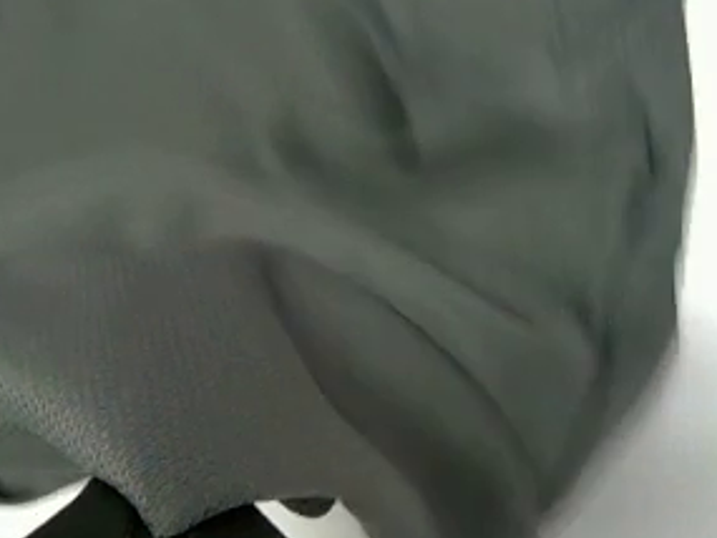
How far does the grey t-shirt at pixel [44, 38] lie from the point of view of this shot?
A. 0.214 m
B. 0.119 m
A
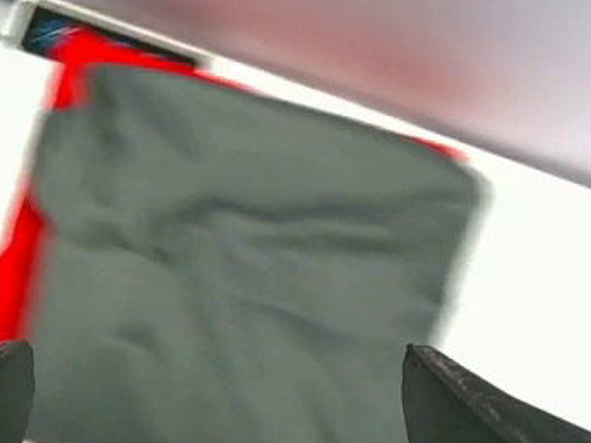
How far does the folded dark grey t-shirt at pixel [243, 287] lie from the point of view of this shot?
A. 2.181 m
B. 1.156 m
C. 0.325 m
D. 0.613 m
C
